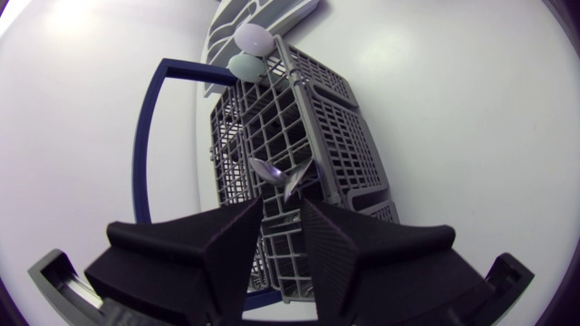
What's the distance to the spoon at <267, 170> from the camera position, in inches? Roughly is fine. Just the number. 5
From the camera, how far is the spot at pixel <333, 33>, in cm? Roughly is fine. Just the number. 27
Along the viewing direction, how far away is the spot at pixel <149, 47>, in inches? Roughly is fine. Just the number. 25
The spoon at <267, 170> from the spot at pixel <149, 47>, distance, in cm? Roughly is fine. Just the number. 87
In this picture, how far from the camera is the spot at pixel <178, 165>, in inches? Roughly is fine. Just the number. 23
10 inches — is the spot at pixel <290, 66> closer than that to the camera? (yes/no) yes
